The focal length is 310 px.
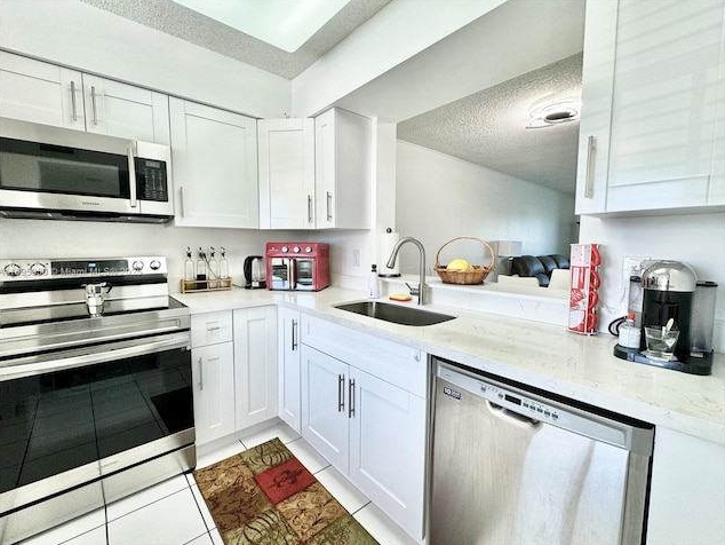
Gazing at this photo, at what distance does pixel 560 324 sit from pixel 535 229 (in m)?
5.66

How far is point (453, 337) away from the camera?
117cm

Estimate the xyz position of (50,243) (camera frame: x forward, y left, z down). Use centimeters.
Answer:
(175, 176, -16)

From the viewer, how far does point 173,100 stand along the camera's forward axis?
188cm

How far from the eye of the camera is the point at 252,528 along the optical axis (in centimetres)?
135

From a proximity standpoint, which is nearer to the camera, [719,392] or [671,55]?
[719,392]

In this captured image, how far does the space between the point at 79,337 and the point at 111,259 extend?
600 millimetres

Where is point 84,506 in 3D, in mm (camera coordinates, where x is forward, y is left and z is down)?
(1386, 1247, 1048)

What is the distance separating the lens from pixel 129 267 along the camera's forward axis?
181 centimetres

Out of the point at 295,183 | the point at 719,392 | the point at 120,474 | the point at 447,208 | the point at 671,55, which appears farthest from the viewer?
the point at 447,208

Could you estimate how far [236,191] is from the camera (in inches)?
84.8

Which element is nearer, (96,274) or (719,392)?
(719,392)

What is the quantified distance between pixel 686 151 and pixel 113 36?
254 centimetres

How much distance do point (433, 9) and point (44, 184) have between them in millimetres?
1955

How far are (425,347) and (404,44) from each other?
4.50 feet

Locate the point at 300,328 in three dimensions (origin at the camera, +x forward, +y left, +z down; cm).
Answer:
(180, 36, 32)

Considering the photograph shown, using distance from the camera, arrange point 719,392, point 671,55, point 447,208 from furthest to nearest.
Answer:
point 447,208, point 671,55, point 719,392

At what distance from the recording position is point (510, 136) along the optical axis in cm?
325

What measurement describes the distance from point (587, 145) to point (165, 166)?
2.05 meters

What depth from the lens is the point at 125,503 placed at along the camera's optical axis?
148 cm

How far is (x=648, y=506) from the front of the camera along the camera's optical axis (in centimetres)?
71

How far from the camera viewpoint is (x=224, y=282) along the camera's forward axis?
2253mm

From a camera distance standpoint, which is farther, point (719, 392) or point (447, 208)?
point (447, 208)
